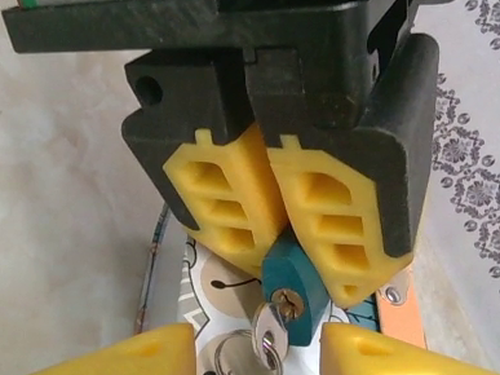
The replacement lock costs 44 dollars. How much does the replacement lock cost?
44 dollars
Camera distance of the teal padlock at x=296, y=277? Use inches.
4.6
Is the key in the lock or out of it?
In the lock
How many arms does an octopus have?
An octopus has eight arms.
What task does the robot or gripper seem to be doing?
It seems to be handling a padlock that has a key in it.
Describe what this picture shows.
Black and yellow gripper fingers are around a padlock with a key and ring, above a patterned surface.
